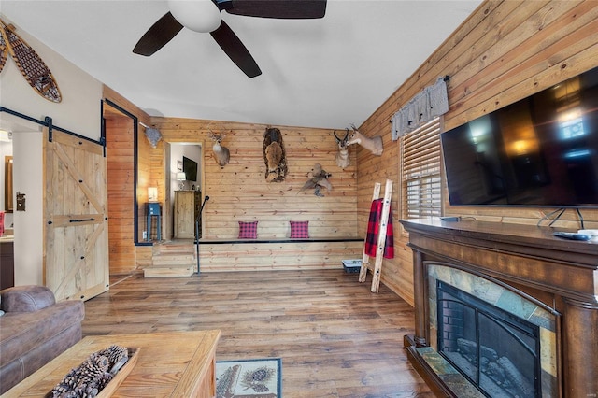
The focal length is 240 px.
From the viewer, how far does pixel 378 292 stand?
3.33 metres

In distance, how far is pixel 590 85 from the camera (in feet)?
3.28

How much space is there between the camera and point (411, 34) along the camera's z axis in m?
2.20

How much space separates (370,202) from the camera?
4441 millimetres

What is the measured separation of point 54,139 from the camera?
9.14 feet

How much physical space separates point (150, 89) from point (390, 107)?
3.69 metres

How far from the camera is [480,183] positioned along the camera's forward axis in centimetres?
162

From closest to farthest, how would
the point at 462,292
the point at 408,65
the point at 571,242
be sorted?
the point at 571,242 < the point at 462,292 < the point at 408,65

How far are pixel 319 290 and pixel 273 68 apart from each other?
306cm

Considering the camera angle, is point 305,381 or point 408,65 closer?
point 305,381

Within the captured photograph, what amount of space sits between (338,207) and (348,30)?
140 inches

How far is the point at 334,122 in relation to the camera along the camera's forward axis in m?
4.78

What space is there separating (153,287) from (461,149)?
4308mm

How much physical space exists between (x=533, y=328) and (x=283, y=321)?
203 centimetres

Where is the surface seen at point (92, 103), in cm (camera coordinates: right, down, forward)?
(-295, -137, 338)

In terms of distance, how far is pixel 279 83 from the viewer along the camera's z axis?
325cm

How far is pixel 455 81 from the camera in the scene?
7.21 ft

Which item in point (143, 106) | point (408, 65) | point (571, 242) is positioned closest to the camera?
point (571, 242)

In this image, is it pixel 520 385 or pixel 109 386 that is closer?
pixel 109 386

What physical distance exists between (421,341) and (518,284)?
1053 millimetres

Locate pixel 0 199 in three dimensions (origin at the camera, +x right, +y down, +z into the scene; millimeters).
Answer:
(-4335, 7, 3426)

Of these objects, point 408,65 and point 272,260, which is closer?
point 408,65

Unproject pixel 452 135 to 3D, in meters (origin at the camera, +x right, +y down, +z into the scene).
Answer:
(1.17, -0.48, 1.80)
